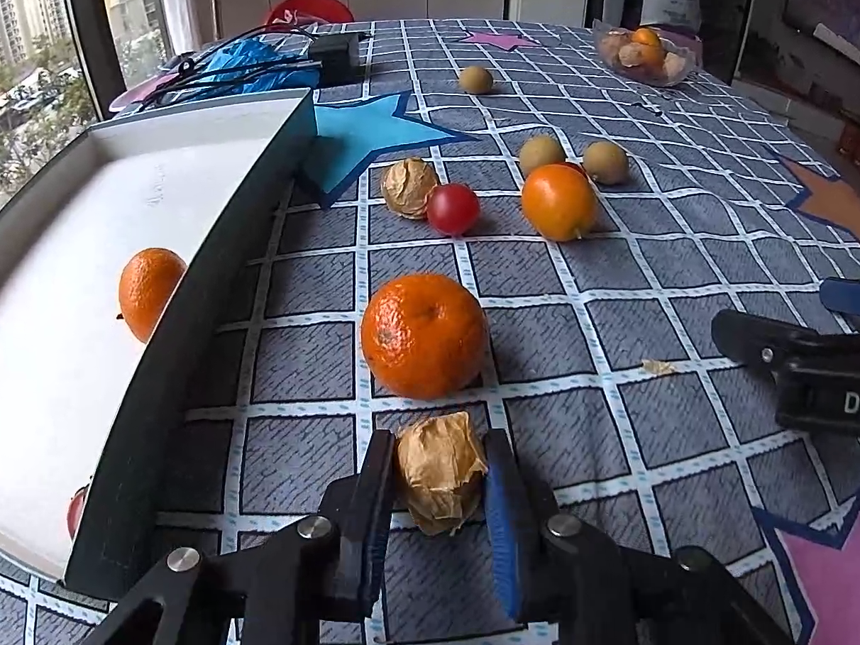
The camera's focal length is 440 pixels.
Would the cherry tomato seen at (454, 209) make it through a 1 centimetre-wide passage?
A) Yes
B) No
B
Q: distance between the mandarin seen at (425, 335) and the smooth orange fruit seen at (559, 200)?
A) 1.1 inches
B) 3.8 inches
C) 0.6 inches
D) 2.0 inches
B
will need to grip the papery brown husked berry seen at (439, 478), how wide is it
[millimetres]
21 millimetres
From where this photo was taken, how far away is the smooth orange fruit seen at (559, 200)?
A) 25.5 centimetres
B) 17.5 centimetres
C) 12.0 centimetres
B
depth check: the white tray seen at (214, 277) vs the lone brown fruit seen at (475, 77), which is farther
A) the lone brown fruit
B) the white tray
A
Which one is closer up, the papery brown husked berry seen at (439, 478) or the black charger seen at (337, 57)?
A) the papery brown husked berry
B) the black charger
A
